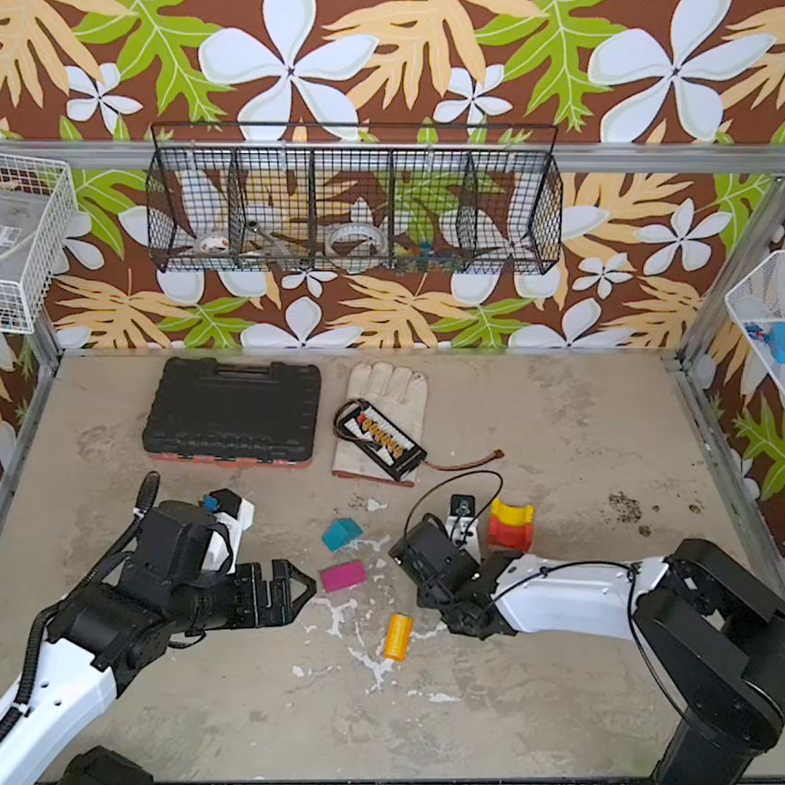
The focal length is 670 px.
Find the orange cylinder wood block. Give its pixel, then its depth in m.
(396, 641), 0.882 m
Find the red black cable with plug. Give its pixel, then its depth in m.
(499, 453), 1.084 m
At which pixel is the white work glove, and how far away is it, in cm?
(398, 392), 115.3 cm
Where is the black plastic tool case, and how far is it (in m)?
(201, 409), 1.094 m
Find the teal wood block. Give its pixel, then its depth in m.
(336, 536), 0.977 m
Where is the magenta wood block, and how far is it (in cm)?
(350, 574), 96.2 cm
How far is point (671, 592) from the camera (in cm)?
52.5
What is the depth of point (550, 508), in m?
1.03
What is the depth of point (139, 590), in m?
0.60
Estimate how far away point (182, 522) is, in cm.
60.0
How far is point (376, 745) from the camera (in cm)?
81.6
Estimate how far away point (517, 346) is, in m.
1.26
